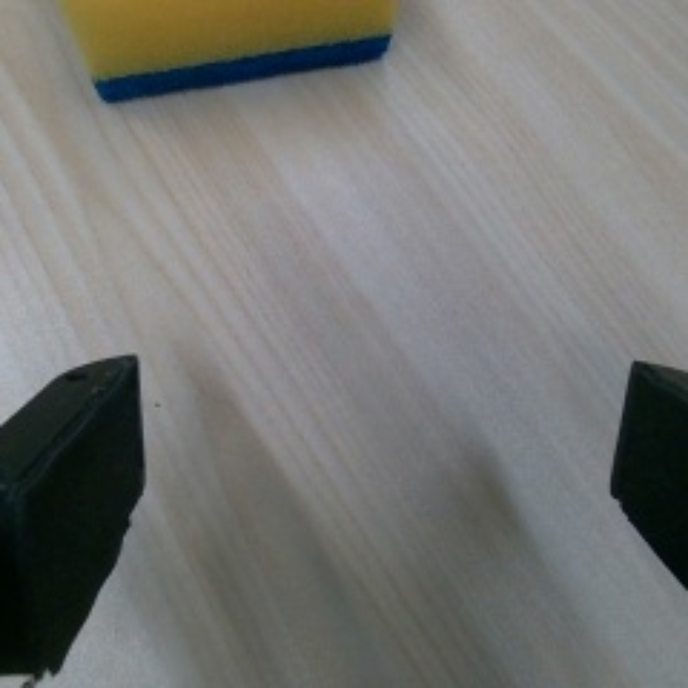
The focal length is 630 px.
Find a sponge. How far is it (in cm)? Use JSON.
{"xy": [164, 47], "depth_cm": 13.1}
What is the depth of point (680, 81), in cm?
15.5
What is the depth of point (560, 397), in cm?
13.2
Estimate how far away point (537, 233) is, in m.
0.142
